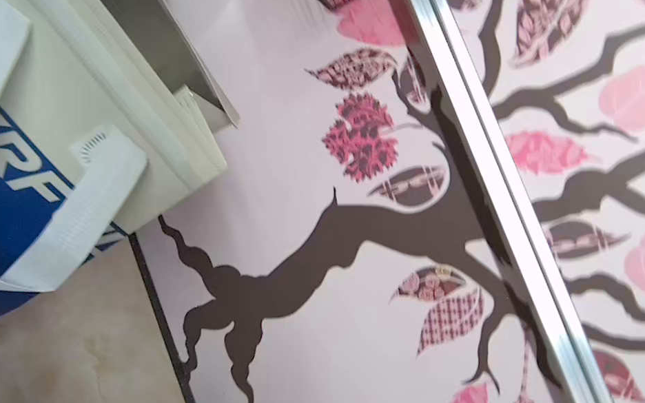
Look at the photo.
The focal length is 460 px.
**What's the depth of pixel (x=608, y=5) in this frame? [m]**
0.393m, roughly.

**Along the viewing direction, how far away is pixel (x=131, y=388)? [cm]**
That's 50.4cm.

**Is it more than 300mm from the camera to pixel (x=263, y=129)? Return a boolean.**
true

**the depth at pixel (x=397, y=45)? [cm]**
Roughly 46.7cm.

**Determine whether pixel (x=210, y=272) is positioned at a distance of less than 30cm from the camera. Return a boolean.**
false

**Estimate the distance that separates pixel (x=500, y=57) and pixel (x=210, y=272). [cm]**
Looks like 39.9cm.

